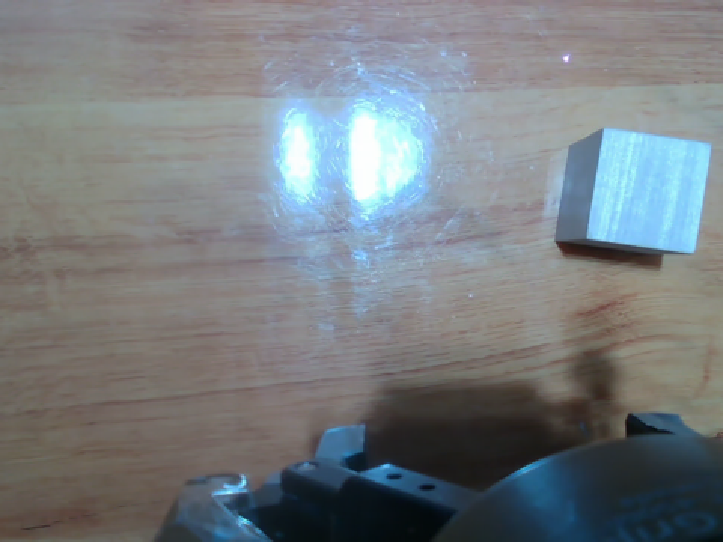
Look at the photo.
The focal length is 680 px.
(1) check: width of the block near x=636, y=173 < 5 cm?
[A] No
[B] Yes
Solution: A
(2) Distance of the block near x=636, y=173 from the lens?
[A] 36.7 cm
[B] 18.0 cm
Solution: A
